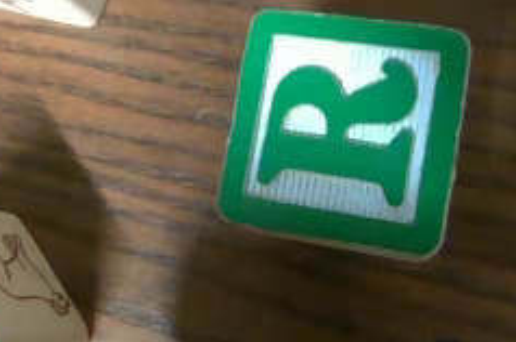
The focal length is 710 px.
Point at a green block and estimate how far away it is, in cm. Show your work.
Pixel: (339, 174)
Edge pixels: (326, 244), (365, 20)
Size in pixels = √((365 - 326)² + (244 - 20)²) = 227 px
Physical size ≈ 3.0 cm
Depth = focal length · physical size / size in pixels = 710 · 3.0 / 227 = 9.4 cm
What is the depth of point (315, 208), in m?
0.09
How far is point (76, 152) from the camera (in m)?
0.13
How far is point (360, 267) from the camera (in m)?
0.12
